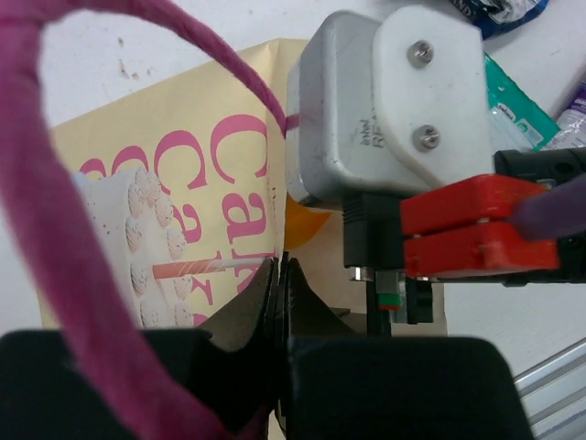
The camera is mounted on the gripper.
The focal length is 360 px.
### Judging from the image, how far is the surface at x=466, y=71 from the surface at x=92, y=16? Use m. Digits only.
0.412

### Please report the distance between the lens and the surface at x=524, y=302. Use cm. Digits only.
36.6

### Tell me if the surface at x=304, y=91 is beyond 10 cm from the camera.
No.

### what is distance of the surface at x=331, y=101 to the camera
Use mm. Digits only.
69

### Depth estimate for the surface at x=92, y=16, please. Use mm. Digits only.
359

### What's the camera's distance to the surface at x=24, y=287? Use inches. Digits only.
14.1

